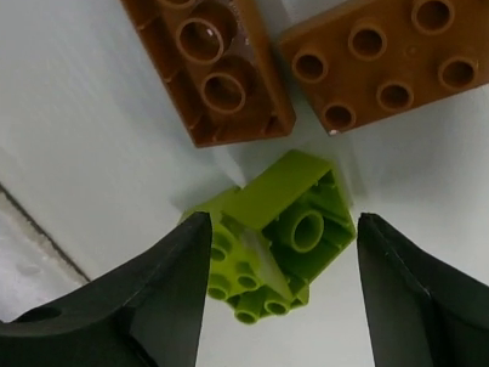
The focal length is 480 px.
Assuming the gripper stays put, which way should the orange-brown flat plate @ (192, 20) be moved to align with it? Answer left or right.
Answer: Right.
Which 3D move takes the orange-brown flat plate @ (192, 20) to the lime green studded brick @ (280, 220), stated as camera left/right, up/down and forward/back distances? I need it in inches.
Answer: 0.9 inches right, 2.1 inches down and 0.9 inches forward.
